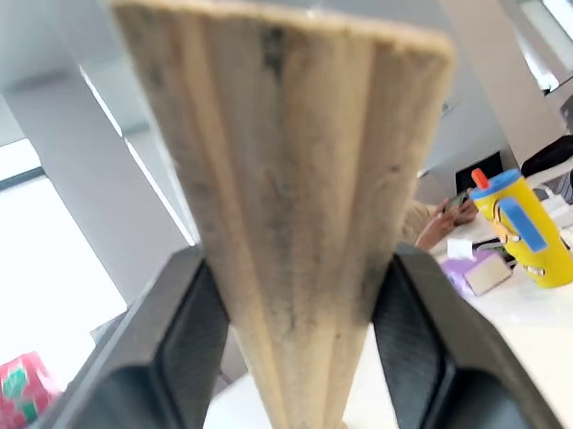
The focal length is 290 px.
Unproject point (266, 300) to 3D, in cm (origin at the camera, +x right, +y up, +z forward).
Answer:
(-0.5, -2.2, 7.4)

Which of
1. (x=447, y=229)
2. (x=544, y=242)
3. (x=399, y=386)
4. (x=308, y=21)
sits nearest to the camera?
(x=308, y=21)

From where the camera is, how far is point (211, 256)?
0.068 metres

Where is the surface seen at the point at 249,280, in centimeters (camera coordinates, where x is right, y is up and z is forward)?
(-0.9, -1.6, 7.0)

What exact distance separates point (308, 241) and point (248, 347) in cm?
4.9

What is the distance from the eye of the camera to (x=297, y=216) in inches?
2.40

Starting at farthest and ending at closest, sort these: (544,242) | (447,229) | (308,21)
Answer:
(447,229), (544,242), (308,21)

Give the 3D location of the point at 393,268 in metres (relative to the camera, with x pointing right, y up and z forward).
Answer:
(0.026, -0.013, 0.070)

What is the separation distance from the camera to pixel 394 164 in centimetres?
5.8

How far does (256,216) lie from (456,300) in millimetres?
46

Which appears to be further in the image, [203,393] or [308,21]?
[203,393]

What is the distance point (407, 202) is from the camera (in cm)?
6.2

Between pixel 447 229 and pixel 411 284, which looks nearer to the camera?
pixel 411 284

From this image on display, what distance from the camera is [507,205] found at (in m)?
0.478

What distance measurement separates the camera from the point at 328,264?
67 millimetres

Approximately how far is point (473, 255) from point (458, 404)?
67.8 centimetres

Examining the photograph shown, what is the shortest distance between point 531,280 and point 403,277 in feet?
2.173

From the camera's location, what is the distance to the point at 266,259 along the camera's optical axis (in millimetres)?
66

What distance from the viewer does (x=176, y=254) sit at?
0.245 feet

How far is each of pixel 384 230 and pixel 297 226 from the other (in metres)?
0.020

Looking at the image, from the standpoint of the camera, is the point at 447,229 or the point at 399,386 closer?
the point at 399,386

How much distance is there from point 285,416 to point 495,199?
0.532 metres

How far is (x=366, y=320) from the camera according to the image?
8.2cm
